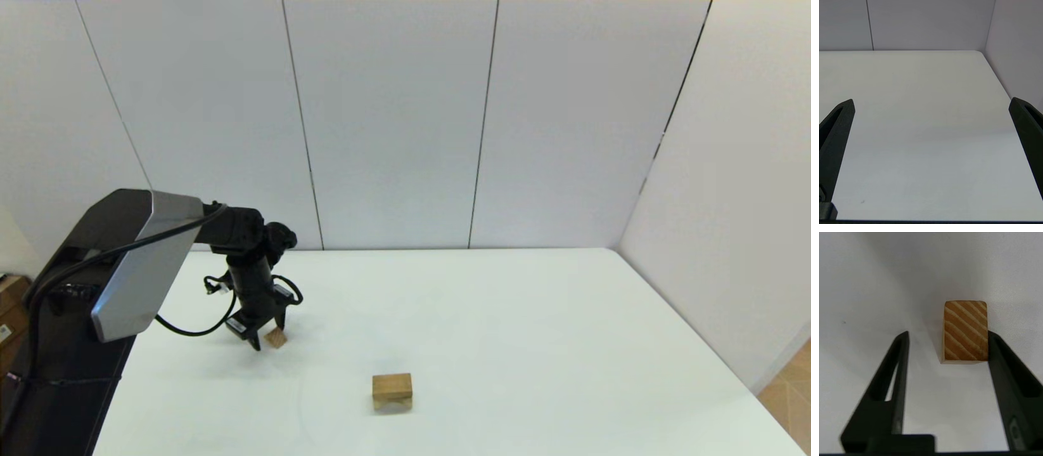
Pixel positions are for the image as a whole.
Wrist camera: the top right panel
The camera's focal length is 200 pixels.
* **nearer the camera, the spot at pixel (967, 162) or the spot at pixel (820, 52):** The spot at pixel (967, 162).
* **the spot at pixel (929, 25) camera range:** 62.1 centimetres.
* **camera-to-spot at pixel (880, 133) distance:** 36.9 centimetres.
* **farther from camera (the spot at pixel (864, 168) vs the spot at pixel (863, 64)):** The spot at pixel (863, 64).
